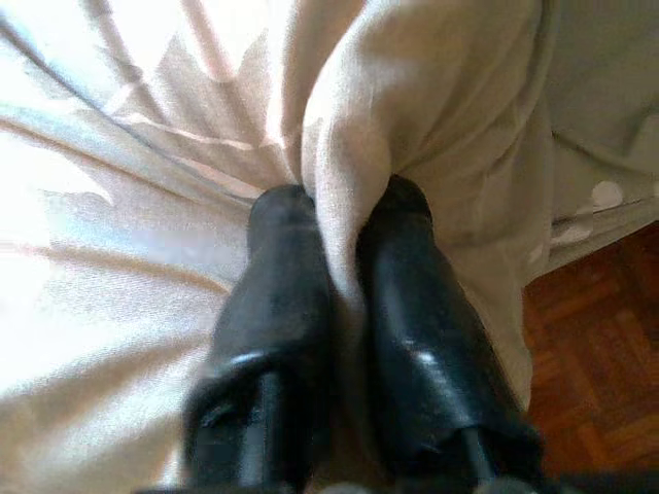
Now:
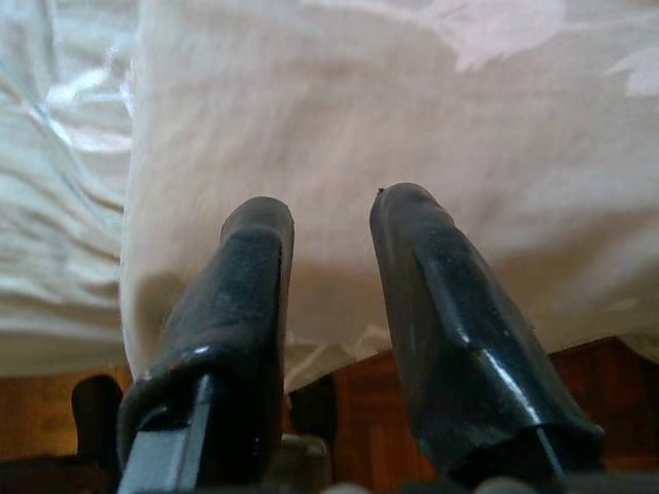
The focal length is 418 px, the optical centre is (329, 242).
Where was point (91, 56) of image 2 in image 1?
out of view
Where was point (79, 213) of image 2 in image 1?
out of view
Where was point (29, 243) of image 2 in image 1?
out of view
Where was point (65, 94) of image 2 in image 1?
out of view
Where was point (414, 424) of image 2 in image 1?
on the gripper
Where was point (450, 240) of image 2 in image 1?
on the gripper
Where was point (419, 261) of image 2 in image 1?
on the gripper
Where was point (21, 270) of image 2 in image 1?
out of view
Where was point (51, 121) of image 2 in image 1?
out of view
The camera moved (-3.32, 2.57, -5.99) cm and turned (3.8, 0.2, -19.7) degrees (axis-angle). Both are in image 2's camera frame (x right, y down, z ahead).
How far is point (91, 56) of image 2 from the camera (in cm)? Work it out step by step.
In image 1: out of view, so can't triangulate
Depth ≈ 25.3 cm
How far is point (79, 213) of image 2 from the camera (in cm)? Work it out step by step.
In image 1: out of view, so can't triangulate
Depth ≈ 24.8 cm
